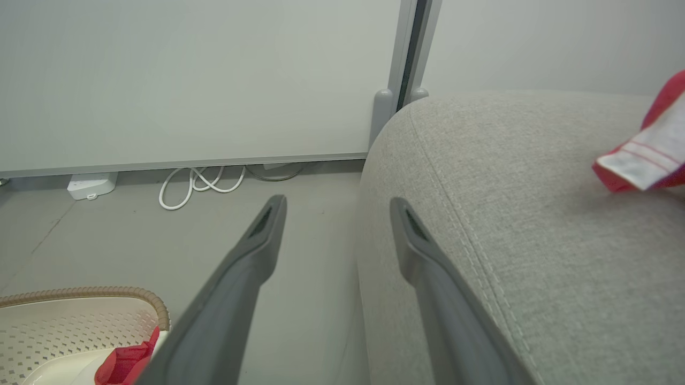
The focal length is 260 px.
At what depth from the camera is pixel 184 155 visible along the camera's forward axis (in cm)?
59.1

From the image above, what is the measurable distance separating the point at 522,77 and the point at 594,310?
23.94 inches

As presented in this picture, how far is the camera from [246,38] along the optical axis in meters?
0.446

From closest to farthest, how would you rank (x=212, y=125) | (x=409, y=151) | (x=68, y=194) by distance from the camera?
(x=409, y=151) → (x=212, y=125) → (x=68, y=194)

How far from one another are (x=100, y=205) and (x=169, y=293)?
334 millimetres

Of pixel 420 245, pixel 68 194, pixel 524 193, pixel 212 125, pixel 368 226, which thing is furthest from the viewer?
pixel 68 194

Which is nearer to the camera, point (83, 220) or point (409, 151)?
point (409, 151)

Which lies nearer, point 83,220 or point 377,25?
point 377,25

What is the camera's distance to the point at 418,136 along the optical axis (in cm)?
24.7

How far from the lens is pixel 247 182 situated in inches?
26.64

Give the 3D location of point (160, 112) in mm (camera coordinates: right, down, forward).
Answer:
(-359, -158, 515)

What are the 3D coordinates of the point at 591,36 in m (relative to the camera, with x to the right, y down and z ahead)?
(0.515, -0.317, 0.502)

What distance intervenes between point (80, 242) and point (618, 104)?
0.900 meters

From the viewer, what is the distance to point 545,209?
0.495 ft

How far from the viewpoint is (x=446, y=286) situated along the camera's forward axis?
0.220ft

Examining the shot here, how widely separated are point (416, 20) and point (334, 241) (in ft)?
1.480

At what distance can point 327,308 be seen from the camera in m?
0.452

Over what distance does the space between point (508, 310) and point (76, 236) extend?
762 millimetres

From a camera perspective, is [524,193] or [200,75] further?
[200,75]

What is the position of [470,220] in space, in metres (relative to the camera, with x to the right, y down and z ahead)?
(0.082, 0.018, 0.164)

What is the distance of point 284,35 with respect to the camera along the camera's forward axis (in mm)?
451

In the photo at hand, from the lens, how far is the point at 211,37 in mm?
438

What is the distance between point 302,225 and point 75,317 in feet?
1.242
